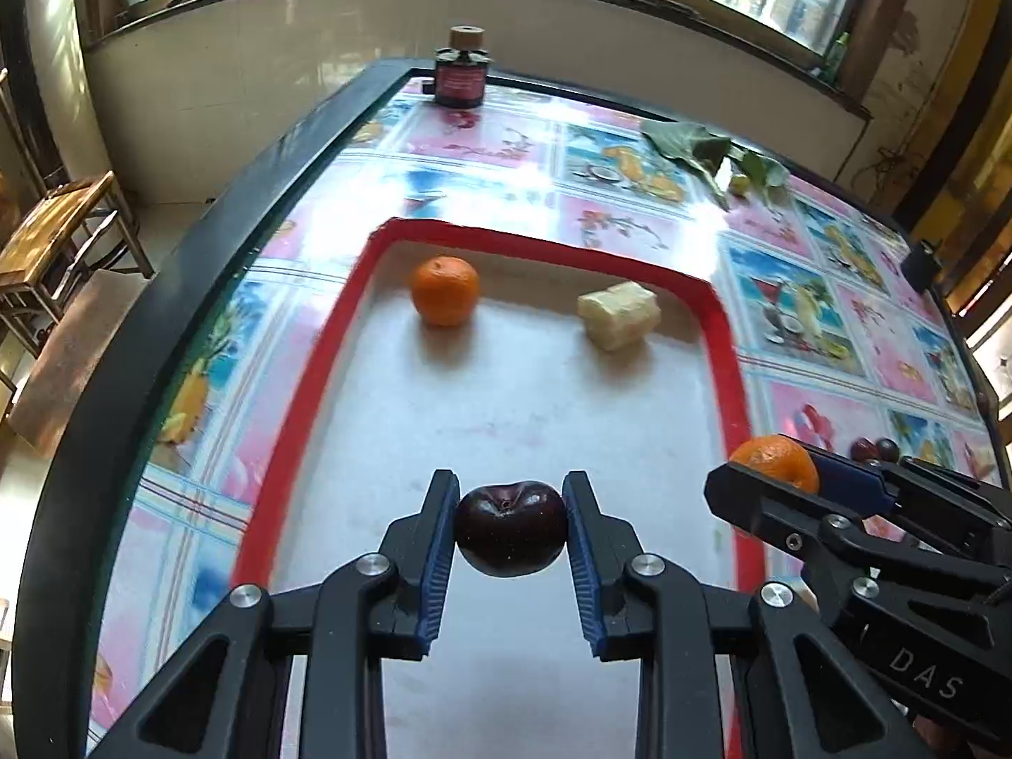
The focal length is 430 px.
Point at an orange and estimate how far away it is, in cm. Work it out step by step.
Position in the image: (446, 283)
Edge pixels: (444, 256), (444, 326)
Size in the image = 326 - 256 = 70 px
True size ≈ 3.5 cm
Depth = focal length · true size / size in the image = 430 · 3.5 / 70 = 21.5 cm
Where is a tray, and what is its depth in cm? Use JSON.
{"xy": [513, 719], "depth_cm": 12.8}
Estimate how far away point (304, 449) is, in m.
0.169
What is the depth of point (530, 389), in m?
0.212
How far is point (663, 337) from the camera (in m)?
0.246
